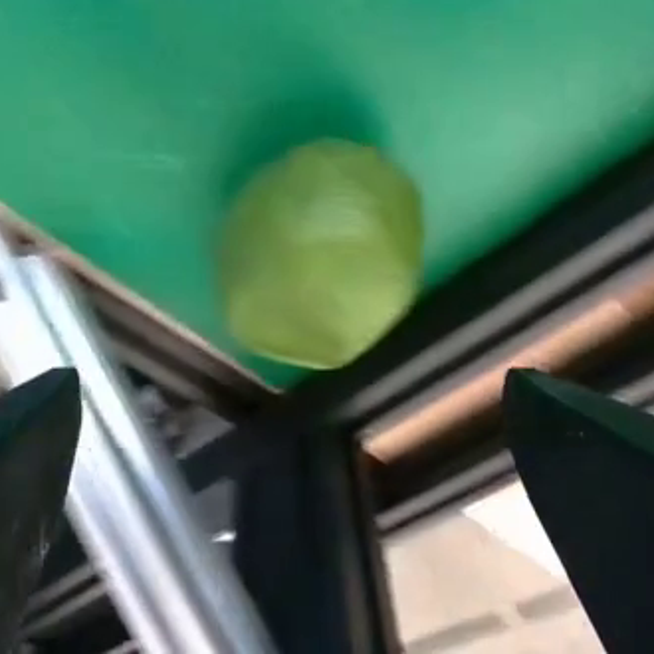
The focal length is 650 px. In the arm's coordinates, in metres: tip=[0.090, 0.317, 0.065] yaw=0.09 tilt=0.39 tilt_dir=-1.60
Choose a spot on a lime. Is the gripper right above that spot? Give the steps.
Lime: pixel (322, 248)
Where the gripper would land: (308, 296)
Error right in the picture ~ 0.002 m
Error up in the picture ~ 0.010 m
Picture right, in the arm's axes = (cos(yaw), sin(yaw)) = (cos(0.09), sin(0.09)) = (0.996, 0.090)
Picture up, in the arm's axes = (-sin(yaw), cos(yaw)) = (-0.090, 0.996)
Move = error right * picture right + error up * picture up = 0.002 * (0.996, 0.090) + 0.010 * (-0.090, 0.996) = (0.001, 0.010) m
Target = tip + move = (0.090, 0.317) + (0.001, 0.010) = (0.091, 0.327) m
Distance to move = sqrt(0.001**2 + 0.010**2) = 0.010 m
Lined up (within 0.02 m)? 0.010 < 0.02, so yes
